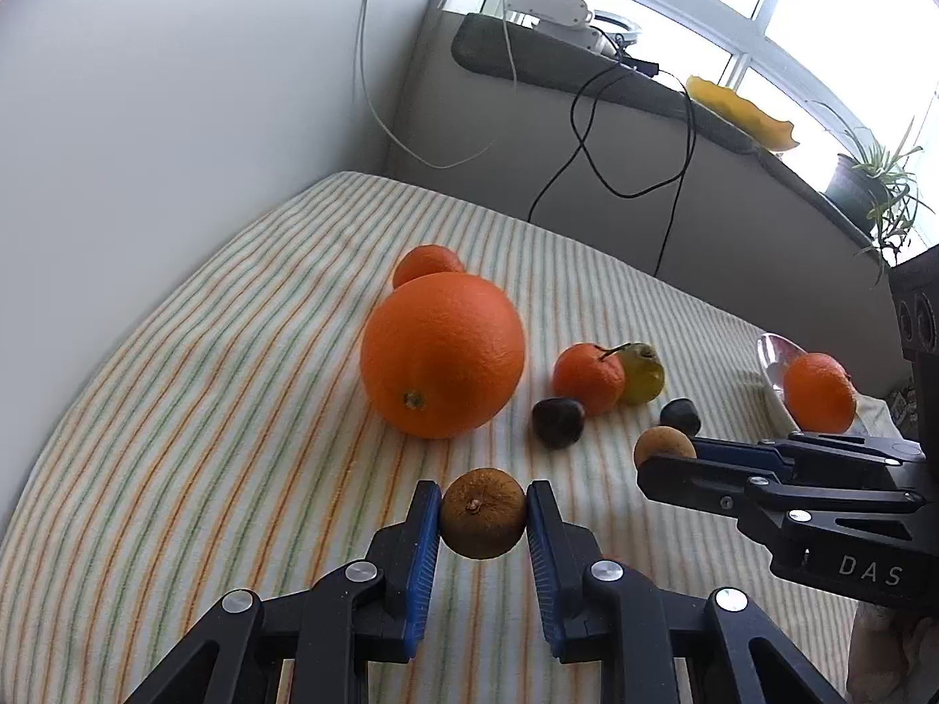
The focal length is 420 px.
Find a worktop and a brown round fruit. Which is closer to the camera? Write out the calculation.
Worktop: pixel (155, 412), depth ~ 13.2 cm
Brown round fruit: pixel (484, 520), depth ~ 10.9 cm
Depths: 10.9 < 13.2
Closer: brown round fruit
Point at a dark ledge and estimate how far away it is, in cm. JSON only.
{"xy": [493, 46], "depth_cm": 38.3}
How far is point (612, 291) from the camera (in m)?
0.311
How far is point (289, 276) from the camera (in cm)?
21.4
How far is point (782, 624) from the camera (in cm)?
14.6
